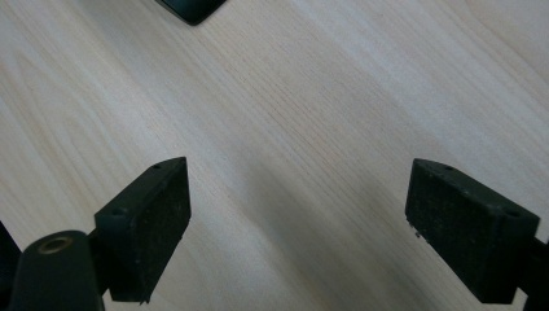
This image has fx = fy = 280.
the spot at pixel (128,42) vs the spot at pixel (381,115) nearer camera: The spot at pixel (381,115).
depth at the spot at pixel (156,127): 14 centimetres.
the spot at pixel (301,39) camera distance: 13 centimetres.
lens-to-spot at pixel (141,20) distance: 15 centimetres.
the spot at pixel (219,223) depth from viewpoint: 13 centimetres.
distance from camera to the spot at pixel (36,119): 15 centimetres.
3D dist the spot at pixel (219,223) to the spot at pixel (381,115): 9 centimetres.
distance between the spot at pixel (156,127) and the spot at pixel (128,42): 5 centimetres.
